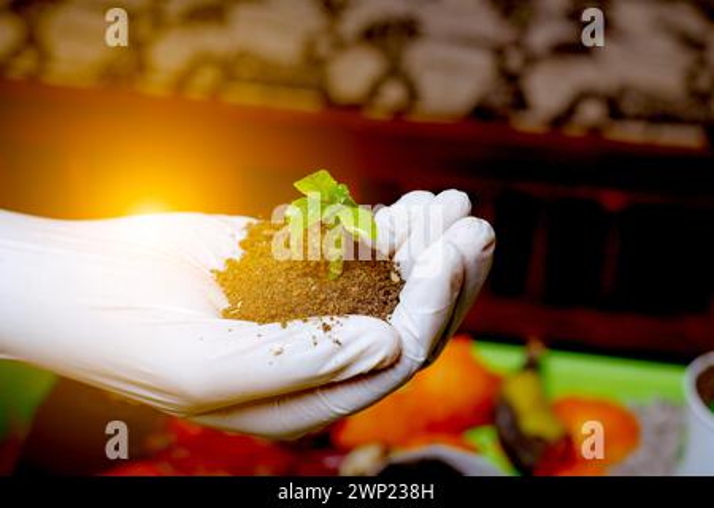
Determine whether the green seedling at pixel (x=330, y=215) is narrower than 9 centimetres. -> Yep.
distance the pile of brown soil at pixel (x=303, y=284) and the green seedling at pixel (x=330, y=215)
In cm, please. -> My estimate is 3.5 centimetres.
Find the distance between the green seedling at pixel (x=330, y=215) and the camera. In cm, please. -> Roughly 49.5 centimetres.
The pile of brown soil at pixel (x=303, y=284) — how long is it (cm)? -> Somewhere around 8.5 centimetres.
